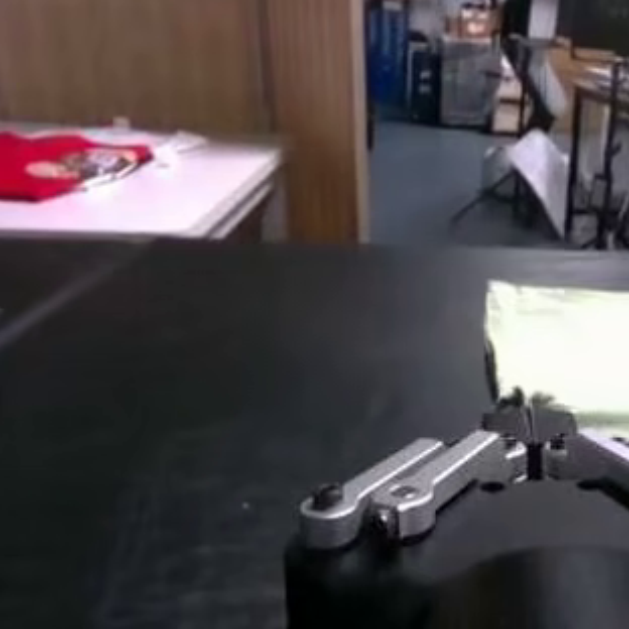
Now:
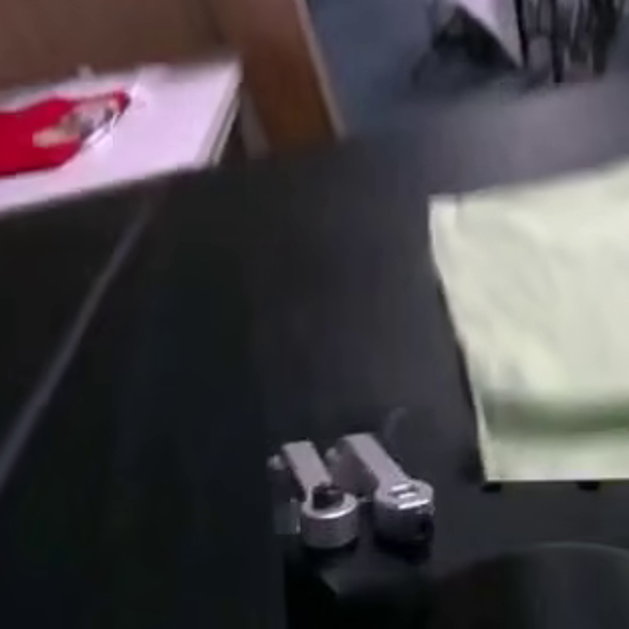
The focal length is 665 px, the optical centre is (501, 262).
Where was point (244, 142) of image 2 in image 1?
[263, 230]
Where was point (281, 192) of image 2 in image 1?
[267, 286]
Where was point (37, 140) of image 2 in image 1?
[32, 168]
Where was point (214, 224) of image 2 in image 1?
[172, 303]
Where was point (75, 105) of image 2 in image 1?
[91, 147]
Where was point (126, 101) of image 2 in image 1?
[146, 157]
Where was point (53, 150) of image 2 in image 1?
[44, 182]
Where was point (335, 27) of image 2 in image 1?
[392, 160]
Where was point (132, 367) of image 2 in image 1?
out of view
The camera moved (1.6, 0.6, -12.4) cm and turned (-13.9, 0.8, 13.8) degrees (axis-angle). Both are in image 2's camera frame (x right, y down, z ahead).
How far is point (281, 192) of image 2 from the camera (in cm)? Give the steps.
Same point in image 1: (267, 286)
Lens distortion: small
Corrected for the turn = (267, 286) rotated by (13.9, -0.8, -13.8) degrees = (247, 182)
Shift in x = 247 - 281 = -34 px
Pixels from centre = 247 - 501 = -254 px
Depth = (focal length * move right - pixels from centre * move ahead) / shift = (665 * 1.6 - (-254) * (-12.4)) / (-34) = (1064 - 3149.6) / (-34) = -2085.6 / (-34) = 61.3 cm
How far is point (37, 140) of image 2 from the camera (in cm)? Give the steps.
Same point in image 1: (32, 168)
Lens distortion: too large to triangulate
Depth ≈ 81.2 cm
